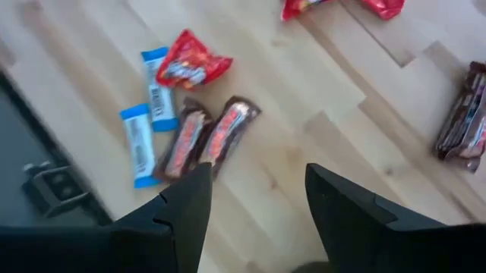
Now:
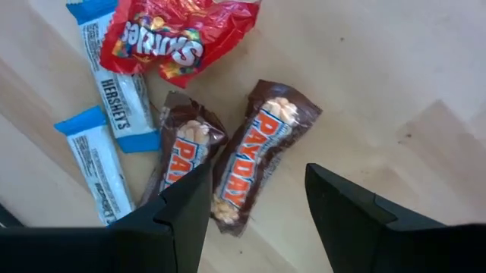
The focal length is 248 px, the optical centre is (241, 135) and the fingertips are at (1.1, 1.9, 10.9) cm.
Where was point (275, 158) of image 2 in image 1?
[237, 135]
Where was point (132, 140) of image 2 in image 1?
[162, 123]
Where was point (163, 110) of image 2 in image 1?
[181, 106]
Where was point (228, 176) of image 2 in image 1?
[211, 141]
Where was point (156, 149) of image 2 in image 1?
[174, 128]
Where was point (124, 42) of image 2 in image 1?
[167, 71]
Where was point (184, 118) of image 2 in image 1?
[192, 110]
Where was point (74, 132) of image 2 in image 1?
[129, 117]
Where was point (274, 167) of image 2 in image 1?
[237, 141]
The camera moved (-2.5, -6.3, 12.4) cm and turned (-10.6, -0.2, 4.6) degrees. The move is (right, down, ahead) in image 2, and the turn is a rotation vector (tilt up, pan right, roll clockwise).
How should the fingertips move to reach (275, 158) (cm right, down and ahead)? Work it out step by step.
In image 1: (237, 135)
Lens distortion: small
Corrected for the turn = (237, 135) rotated by (10.6, 0.2, -4.6) degrees = (236, 89)
Disparity in y = 89 - 158 = -69 px
Pixels from centre = 89 - 135 = -46 px
Depth = (focal length * move down - pixels from centre * move ahead) / disparity = (248 * (-6.3) - (-46) * 12.4) / (-69) = (-1562.4 - (-570.4)) / (-69) = -992 / (-69) = 14.4 cm
Right of the camera = (x - centre x) * depth / focal length = (275 - 241) * 14.4 / 248 = 2.0 cm
Down from the camera = (y - centre y) * depth / focal length = (158 - 135) * 14.4 / 248 = 1.3 cm
From the fingertips = (right, down, depth) - fingertips = (2.0, 1.3, 14.4) - (1.1, 1.9, 10.9) = (0.9, -0.6, 3.5) cm
Between the fingers? no
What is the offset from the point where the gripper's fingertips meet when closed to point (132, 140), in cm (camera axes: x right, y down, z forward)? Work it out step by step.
In image 1: (162, 123)
Lens distortion: small
Corrected for the turn = (162, 123) rotated by (10.6, 0.2, -4.6) degrees = (158, 83)
Disparity in y = 83 - 140 = -57 px
Pixels from centre = 83 - 135 = -52 px
Depth = (focal length * move down - pixels from centre * move ahead) / disparity = (248 * (-6.3) - (-52) * 12.4) / (-57) = (-1562.4 - (-644.8)) / (-57) = -917.6 / (-57) = 16.1 cm
Right of the camera = (x - centre x) * depth / focal length = (132 - 241) * 16.1 / 248 = -7.1 cm
Down from the camera = (y - centre y) * depth / focal length = (140 - 135) * 16.1 / 248 = 0.3 cm
From the fingertips = (right, down, depth) - fingertips = (-7.1, 0.3, 16.1) - (1.1, 1.9, 10.9) = (-8.2, -1.6, 5.2) cm
Between the fingers? no
